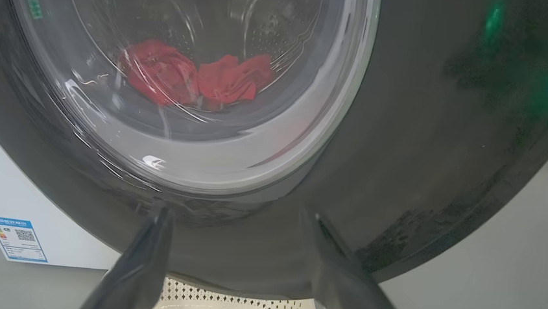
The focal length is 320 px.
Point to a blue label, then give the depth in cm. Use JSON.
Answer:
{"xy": [16, 238], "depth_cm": 45.2}

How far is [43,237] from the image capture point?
0.458 m

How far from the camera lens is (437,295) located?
0.723m

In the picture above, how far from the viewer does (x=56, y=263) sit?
502mm

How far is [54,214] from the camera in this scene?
432 millimetres

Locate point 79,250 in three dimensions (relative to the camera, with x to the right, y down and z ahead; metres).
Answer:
(-0.332, 0.163, 0.491)

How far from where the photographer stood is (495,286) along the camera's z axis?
80.2 cm

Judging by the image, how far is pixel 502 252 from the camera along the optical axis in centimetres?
92.3

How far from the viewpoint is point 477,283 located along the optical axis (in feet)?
2.604

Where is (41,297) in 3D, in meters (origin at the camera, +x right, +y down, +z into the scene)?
(-0.388, 0.238, 0.459)

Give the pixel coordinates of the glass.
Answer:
(198, 78)
